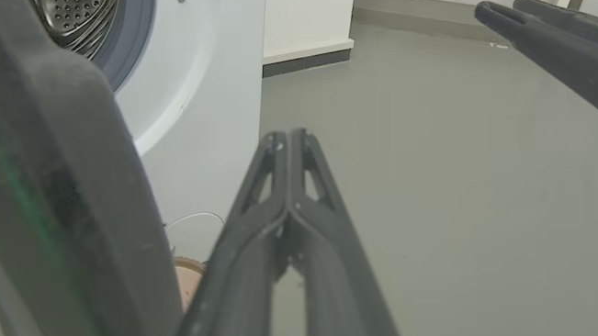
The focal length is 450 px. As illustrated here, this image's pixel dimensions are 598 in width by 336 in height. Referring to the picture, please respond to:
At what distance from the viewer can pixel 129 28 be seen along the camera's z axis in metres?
0.478

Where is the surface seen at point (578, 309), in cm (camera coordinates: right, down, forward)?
(46.2, 23.5, 76.6)

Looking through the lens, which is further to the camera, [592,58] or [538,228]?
[538,228]

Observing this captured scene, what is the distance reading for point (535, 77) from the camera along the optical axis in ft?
4.793

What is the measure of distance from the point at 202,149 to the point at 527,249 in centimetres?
64.1

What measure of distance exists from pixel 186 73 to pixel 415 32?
4.573ft

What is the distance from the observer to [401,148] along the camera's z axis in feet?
3.616

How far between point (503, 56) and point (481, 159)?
0.700m

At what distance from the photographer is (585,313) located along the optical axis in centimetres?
76.2

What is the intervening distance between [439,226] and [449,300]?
0.561 ft

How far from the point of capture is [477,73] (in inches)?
58.00

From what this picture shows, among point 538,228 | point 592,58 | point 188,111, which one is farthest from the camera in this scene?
point 538,228

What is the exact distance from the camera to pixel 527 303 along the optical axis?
774 millimetres

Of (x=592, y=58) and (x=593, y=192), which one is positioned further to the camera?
(x=593, y=192)

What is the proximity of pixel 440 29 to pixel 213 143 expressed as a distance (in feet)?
4.788

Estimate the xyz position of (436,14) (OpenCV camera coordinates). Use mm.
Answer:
(593, -662, 1887)

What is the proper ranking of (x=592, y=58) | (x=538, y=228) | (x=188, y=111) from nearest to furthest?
(x=592, y=58) → (x=188, y=111) → (x=538, y=228)

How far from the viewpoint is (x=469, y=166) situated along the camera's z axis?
106.1 centimetres

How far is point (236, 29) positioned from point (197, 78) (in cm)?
7.6

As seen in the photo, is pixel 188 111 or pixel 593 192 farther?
pixel 593 192

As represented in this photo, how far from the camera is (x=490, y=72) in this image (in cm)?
149.2

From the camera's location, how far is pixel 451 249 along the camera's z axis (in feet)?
2.813

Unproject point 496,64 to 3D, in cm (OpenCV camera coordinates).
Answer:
(69.0, -36.0, 154.6)
